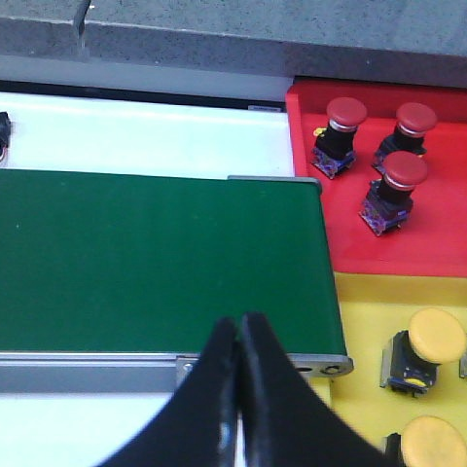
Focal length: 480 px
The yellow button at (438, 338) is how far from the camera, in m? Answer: 0.310 m.
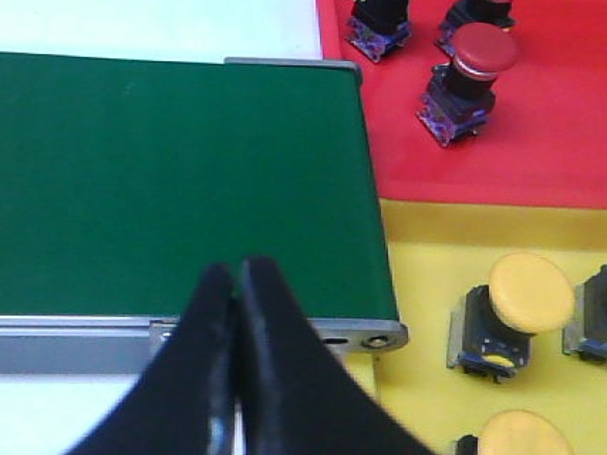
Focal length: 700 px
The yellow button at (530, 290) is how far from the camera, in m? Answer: 0.311 m.
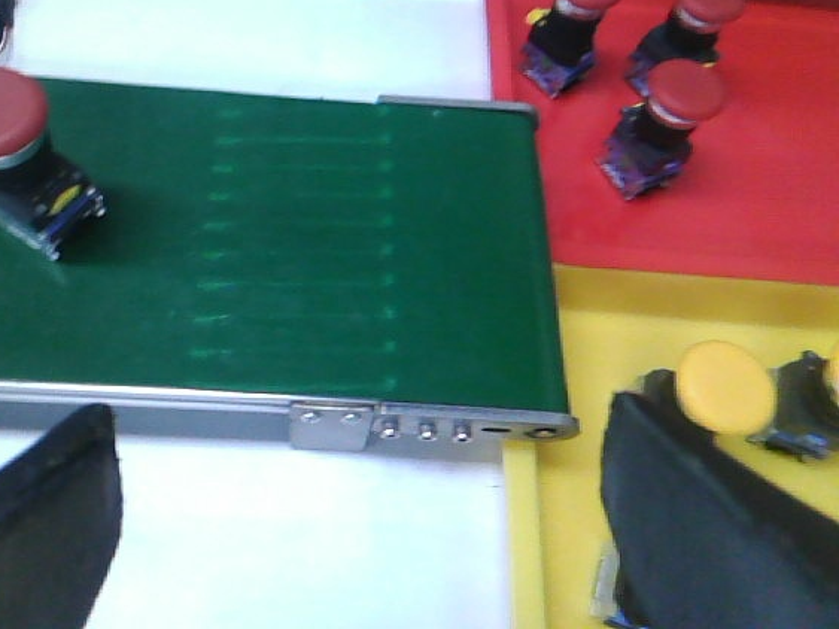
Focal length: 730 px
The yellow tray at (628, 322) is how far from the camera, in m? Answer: 0.380 m.
